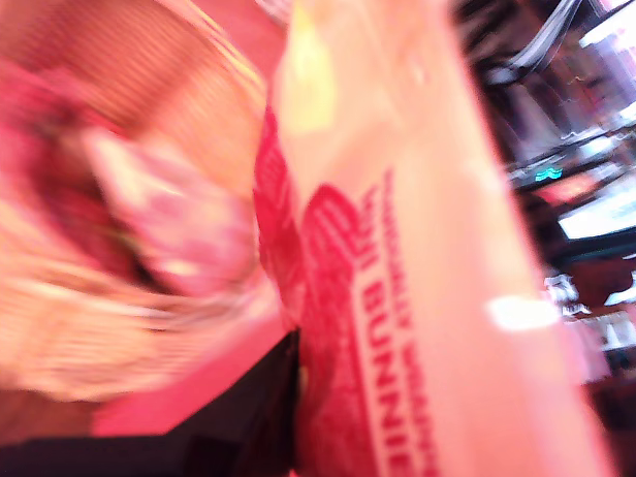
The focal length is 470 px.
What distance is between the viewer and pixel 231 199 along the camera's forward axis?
288mm

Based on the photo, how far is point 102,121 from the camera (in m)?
0.33

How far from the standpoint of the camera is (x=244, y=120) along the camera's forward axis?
29.6cm

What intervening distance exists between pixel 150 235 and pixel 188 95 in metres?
0.12

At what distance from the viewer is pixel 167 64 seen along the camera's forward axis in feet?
1.01

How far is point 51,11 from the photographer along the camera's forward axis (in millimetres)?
261

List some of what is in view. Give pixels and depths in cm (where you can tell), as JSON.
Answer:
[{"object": "basket", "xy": [129, 63], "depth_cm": 31.2}, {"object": "bag", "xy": [398, 298]}]

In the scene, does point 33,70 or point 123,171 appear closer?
point 123,171

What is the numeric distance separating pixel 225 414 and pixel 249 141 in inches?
9.13

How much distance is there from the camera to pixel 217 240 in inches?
10.23

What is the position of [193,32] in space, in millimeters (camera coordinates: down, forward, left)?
(-123, 283, 75)

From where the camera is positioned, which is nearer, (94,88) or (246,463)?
(246,463)

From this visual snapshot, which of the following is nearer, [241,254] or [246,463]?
[246,463]

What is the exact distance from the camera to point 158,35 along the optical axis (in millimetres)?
292

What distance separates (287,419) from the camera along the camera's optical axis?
0.349 ft

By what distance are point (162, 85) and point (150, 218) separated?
12.9cm

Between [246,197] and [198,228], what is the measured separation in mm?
51

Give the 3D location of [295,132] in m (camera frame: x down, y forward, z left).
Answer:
(-0.022, 0.099, 0.005)
